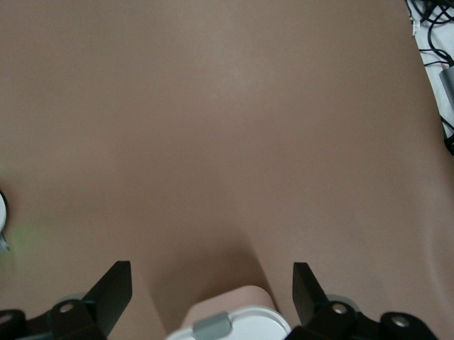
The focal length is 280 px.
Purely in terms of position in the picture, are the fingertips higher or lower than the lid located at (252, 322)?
In the picture, the fingertips appear higher than the lid located at (252, 322).
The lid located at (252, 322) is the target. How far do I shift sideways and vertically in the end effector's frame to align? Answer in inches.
To line the gripper up with the lid located at (252, 322) in its own frame, it should move 1.9 inches to the right and 8.1 inches down.
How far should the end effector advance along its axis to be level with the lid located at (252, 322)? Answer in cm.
26.4 centimetres along the approach axis.
